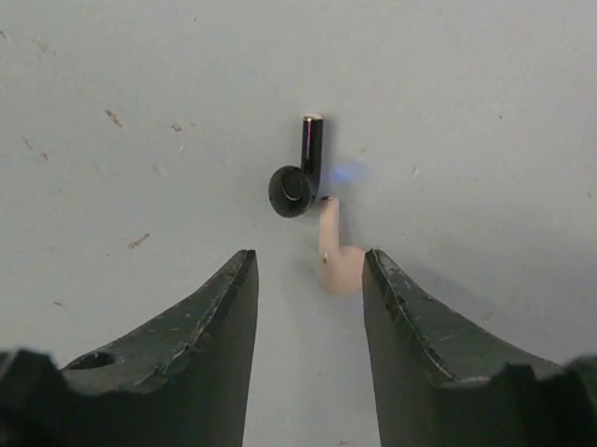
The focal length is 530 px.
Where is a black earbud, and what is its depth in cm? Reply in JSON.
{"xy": [294, 185], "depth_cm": 15.8}
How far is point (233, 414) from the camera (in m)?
0.096
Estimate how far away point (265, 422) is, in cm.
18.7
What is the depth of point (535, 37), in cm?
17.5
